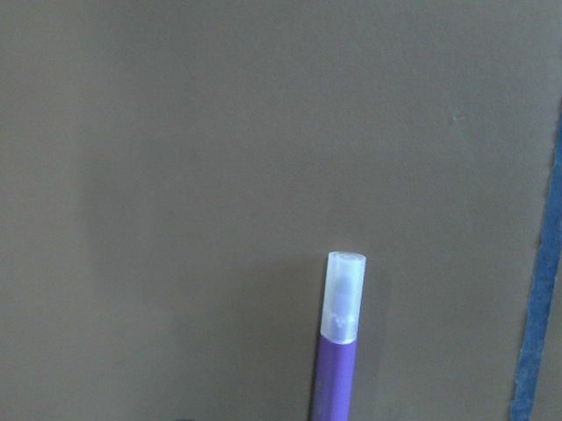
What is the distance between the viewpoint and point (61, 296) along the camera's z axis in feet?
0.630

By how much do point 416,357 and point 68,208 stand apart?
173 mm

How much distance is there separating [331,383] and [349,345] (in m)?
0.021

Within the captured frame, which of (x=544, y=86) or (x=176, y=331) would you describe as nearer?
(x=544, y=86)

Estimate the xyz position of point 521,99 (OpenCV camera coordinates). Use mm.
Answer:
(99, -45, 167)

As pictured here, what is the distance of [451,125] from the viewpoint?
170 millimetres

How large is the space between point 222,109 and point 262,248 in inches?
2.51

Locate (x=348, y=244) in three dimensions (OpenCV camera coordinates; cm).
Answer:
(2.9, 1.6, 18.0)

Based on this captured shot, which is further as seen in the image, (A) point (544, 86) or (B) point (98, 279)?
(B) point (98, 279)

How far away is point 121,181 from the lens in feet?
0.599

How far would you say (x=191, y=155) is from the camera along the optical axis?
179mm

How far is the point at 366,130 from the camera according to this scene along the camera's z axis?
6.80 inches

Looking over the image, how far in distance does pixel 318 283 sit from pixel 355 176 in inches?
1.99

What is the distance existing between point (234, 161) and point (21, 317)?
129 mm

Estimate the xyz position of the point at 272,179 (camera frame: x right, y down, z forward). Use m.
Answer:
(-0.004, -0.013, 0.178)

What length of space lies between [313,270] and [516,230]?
0.293 feet

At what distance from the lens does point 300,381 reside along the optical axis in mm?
190

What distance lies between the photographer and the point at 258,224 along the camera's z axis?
18.1cm

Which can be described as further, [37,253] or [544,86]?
[37,253]

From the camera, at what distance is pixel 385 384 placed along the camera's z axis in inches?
7.39

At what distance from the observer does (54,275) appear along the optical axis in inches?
7.51
